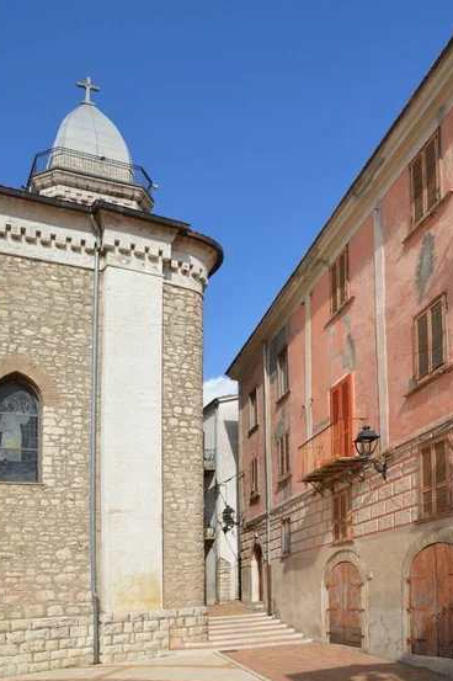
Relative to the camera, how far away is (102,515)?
14589 millimetres

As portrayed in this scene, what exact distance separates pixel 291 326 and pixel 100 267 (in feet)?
20.9

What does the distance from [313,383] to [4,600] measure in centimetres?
844

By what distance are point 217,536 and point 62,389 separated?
47.3 ft

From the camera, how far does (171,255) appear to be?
16.9 meters

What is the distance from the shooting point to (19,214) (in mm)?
15175

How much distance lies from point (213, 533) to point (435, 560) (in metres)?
16.8

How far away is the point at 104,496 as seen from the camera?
577 inches

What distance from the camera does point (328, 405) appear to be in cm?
1734

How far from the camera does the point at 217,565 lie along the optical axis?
27148mm

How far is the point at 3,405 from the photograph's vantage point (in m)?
14.5

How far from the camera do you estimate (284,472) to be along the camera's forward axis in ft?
67.1

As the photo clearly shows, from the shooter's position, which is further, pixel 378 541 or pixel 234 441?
pixel 234 441

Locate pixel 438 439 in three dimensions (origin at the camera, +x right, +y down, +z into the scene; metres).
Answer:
(3.25, 1.51, 12.03)

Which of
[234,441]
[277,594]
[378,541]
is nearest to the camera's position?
[378,541]

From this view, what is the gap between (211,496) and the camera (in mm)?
29080

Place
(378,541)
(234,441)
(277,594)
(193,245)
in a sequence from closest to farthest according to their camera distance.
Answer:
(378,541) < (193,245) < (277,594) < (234,441)

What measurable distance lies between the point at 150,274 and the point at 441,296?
626 centimetres

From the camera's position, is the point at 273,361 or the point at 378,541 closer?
the point at 378,541

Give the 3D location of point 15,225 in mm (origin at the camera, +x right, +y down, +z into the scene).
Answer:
(-4021, -2180, 15086)

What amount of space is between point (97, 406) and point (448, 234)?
7.23m

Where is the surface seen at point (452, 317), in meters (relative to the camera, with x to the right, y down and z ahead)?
(3.44, -0.36, 11.99)
